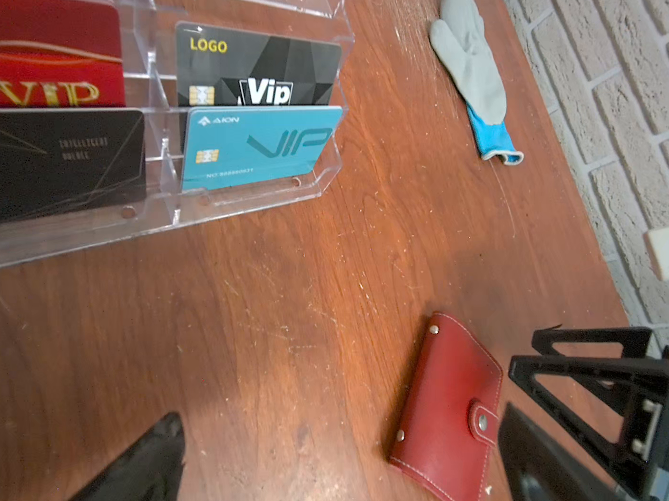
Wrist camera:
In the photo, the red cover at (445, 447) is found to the right of the gripper.
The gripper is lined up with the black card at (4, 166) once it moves 0.119m to the left and 0.060m up.
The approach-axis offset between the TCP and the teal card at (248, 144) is 0.112m.
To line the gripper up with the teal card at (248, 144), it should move 0.048m to the left and 0.056m up.
